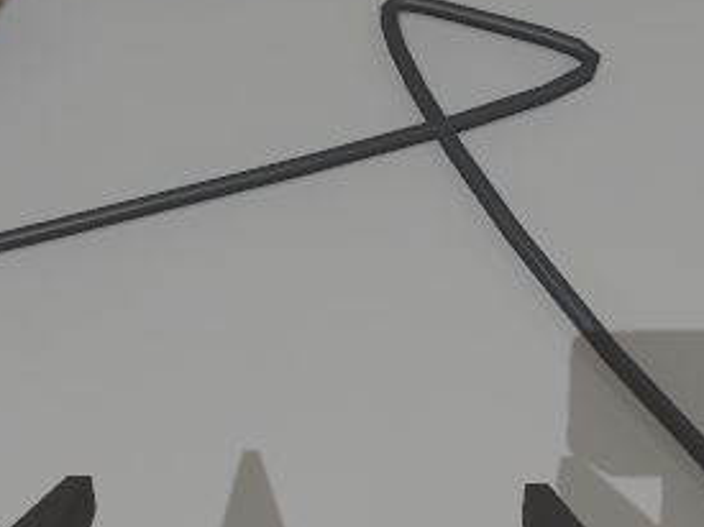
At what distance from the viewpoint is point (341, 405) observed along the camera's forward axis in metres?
0.23

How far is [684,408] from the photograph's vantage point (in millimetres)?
225

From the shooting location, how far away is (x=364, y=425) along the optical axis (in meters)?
0.23

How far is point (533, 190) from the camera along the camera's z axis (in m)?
0.26

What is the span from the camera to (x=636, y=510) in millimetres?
215

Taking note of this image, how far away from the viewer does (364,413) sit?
0.23m
